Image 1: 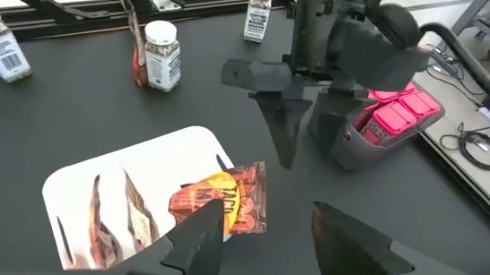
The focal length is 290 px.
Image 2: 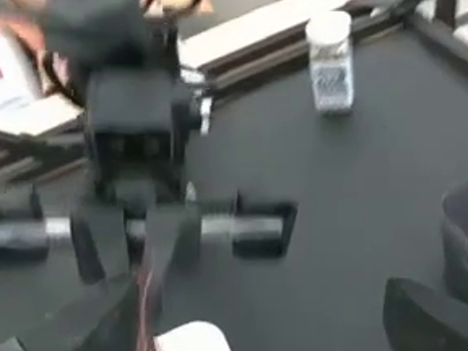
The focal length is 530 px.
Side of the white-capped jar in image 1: left.
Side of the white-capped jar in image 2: right.
